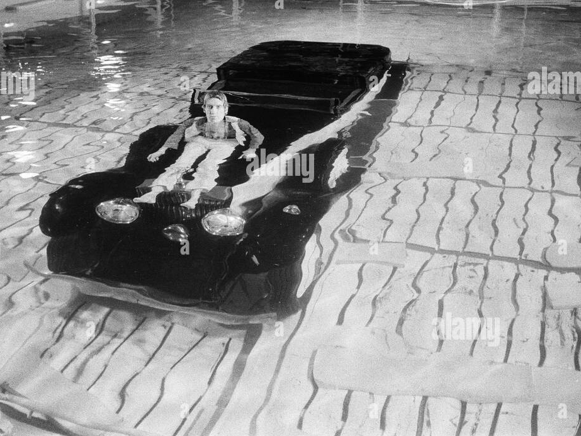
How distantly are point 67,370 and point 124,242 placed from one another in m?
0.73

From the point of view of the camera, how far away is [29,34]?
8.67m

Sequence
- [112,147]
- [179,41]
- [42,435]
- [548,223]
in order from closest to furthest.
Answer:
[42,435] → [548,223] → [112,147] → [179,41]

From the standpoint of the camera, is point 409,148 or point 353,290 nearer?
point 353,290

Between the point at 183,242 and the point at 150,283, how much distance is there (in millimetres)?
245

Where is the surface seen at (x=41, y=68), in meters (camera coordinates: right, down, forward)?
(-2.31, -1.38, 7.02)

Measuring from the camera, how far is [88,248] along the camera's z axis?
3.21 m

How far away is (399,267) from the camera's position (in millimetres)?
3347

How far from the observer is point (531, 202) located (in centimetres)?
405

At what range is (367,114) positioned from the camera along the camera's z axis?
5.54 m

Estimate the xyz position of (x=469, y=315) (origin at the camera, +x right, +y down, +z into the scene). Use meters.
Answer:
(0.69, 0.37, 2.97)

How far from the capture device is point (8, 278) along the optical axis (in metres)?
3.18

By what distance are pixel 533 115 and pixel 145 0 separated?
24.8 ft

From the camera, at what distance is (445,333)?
2.85 meters

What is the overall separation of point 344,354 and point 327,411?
338 millimetres

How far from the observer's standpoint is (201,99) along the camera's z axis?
512 cm

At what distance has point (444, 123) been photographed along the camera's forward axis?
17.7 feet

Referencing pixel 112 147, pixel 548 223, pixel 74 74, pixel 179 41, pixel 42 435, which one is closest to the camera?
pixel 42 435

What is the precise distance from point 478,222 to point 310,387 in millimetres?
1613

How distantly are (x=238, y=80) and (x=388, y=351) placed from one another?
3.26 metres

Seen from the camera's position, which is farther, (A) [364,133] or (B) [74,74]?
(B) [74,74]

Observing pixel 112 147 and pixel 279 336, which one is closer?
pixel 279 336

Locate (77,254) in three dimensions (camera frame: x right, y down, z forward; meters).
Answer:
(-0.89, 0.15, 3.21)
